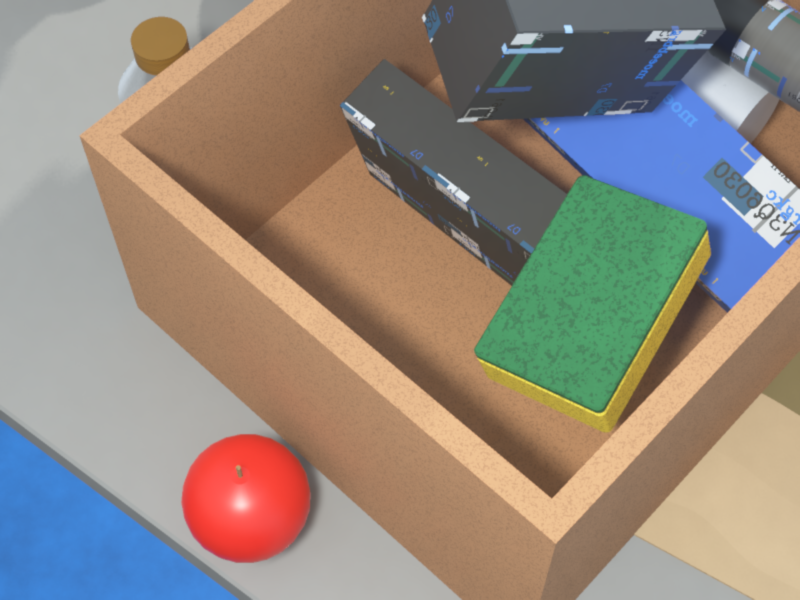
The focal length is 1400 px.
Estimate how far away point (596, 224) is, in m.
0.69
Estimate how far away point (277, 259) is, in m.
0.83
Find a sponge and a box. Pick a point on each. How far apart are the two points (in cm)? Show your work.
Sponge: pixel (594, 301), depth ≈ 67.3 cm
Box: pixel (565, 54), depth ≈ 66.1 cm
Gap across the image ≈ 11.8 cm
Depth gap = 67.3 - 66.1 = 1.2 cm
Straight-line distance = √(gap across the image² + depth gap²) = √(11.8² + 1.2²) = 11.9 cm
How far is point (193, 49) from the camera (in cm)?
69.9
